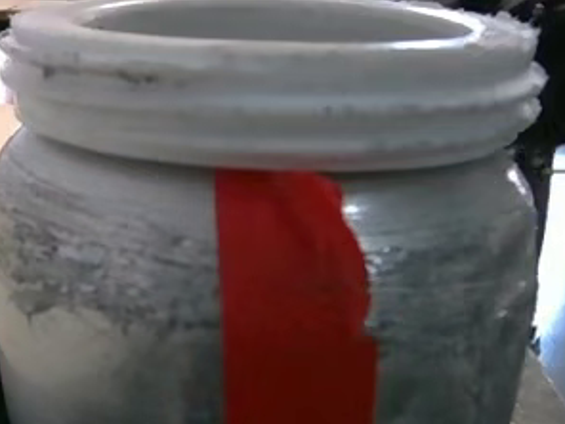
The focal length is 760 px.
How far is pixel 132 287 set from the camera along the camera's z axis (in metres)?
0.054

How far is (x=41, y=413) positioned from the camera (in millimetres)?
58

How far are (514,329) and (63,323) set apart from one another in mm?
35

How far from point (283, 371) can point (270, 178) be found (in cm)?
1.4

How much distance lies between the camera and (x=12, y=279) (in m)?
0.058

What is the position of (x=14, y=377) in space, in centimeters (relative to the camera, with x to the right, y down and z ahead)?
(-2.2, 1.4, 6.0)

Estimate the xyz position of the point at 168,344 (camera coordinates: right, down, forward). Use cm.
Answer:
(-0.8, 1.0, 5.4)

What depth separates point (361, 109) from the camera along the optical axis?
5.5cm

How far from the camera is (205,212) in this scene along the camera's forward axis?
0.055 metres

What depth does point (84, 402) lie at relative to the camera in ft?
0.183

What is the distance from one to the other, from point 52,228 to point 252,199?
15 mm

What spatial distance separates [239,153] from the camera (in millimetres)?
54

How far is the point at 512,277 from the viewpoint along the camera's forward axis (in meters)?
0.063

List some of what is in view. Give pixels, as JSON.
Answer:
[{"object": "jar", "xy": [252, 419]}]
